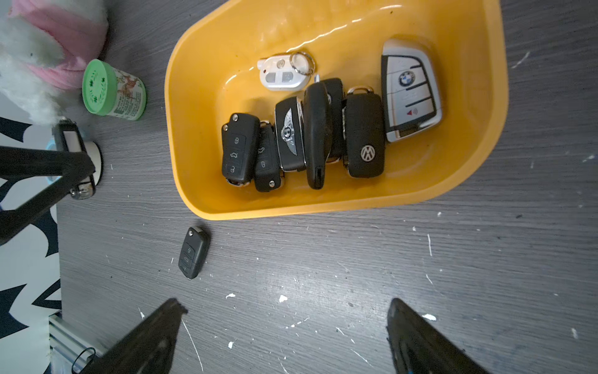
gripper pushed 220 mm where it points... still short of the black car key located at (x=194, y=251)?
No.
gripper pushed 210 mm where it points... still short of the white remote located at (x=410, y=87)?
No.
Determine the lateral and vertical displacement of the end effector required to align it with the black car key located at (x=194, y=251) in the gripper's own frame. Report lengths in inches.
Left 5.0 in, down 4.1 in.
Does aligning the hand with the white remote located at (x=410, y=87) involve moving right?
Yes.
